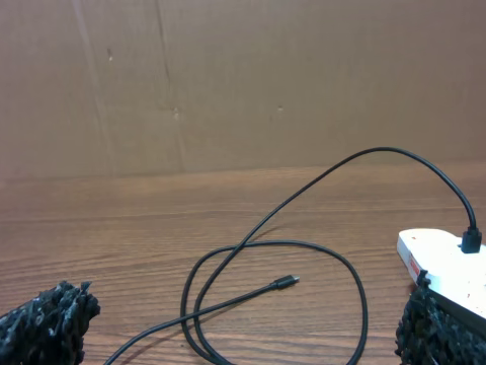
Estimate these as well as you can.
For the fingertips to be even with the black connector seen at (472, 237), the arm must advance 0.166 m.
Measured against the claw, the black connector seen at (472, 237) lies right.
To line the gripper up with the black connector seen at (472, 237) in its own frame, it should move 0.193 m right and 0.091 m down.
